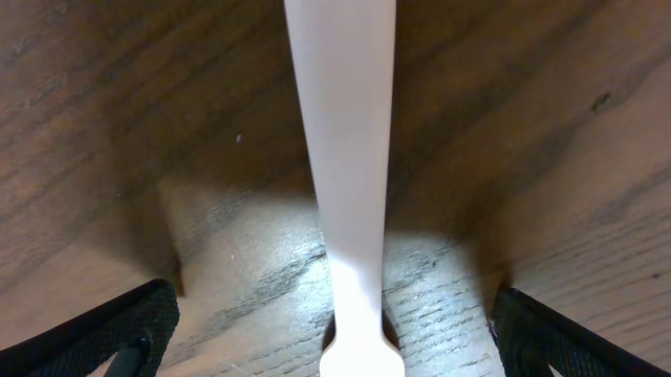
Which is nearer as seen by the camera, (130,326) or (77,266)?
(130,326)

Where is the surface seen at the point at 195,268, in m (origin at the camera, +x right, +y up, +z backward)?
(-0.040, -0.024, -0.098)

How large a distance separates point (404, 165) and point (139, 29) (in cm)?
6.8

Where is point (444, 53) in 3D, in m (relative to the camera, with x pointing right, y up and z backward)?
(0.024, 0.029, -0.074)

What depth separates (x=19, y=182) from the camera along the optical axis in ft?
0.30

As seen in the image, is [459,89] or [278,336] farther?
[278,336]

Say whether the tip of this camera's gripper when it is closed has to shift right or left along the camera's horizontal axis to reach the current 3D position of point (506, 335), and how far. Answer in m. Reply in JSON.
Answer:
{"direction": "right", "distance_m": 0.046}

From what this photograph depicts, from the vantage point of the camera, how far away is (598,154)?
0.262 ft

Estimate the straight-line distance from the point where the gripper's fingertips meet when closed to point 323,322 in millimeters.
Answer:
10

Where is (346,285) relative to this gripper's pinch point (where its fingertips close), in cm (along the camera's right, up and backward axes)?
(0.4, 0.7, 0.0)

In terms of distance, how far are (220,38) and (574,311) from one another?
0.12 metres

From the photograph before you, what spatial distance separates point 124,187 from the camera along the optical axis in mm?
90

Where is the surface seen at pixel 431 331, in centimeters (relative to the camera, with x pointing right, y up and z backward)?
(3.0, -4.3, -10.2)

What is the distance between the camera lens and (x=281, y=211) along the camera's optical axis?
0.295ft

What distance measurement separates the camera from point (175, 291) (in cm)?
10.2

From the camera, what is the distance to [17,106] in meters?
0.08

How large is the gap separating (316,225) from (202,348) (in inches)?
2.34

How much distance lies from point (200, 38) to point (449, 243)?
7.9 centimetres

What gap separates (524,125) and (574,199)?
0.02 metres

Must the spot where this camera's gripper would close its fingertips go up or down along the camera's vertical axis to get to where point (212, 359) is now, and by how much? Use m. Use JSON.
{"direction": "down", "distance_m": 0.022}

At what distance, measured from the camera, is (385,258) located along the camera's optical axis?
9.3cm

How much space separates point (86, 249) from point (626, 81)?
145 mm

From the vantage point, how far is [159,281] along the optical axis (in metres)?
0.10

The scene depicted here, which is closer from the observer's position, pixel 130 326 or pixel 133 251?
pixel 130 326

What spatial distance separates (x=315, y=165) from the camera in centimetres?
8.4
